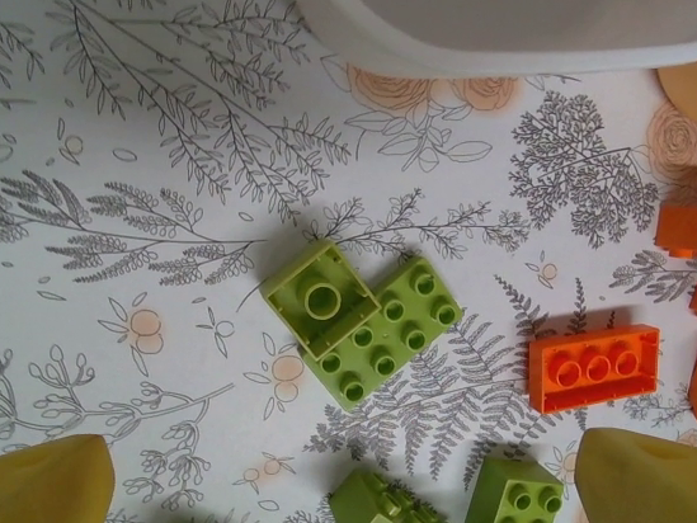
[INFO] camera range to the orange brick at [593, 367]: 23.3 cm
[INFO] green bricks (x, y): [366, 328]
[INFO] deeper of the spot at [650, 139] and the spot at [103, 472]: the spot at [650, 139]
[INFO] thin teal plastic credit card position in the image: not in frame
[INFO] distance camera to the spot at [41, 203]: 16.8 cm
